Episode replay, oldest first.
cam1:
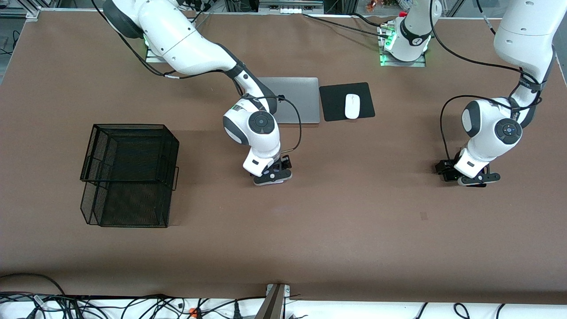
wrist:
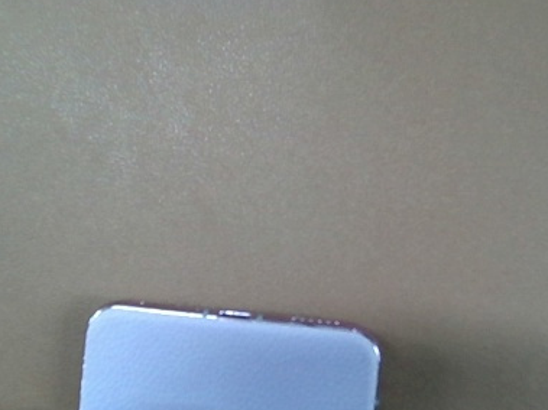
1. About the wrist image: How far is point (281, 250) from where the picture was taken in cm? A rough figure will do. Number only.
16
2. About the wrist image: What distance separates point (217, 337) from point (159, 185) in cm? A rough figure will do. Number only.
5
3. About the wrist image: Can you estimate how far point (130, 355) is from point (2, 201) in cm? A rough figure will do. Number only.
6
